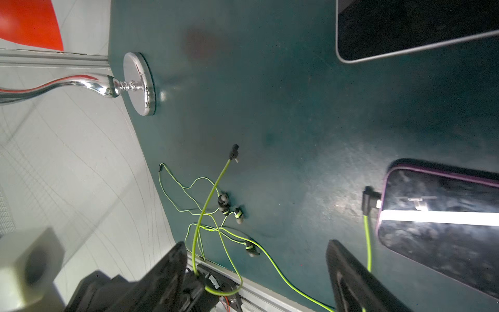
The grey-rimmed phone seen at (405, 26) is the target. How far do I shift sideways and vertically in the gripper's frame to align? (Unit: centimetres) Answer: Right: 9.8 cm / up: 10.6 cm.
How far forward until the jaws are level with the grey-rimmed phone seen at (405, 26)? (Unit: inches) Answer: 2.9 in.
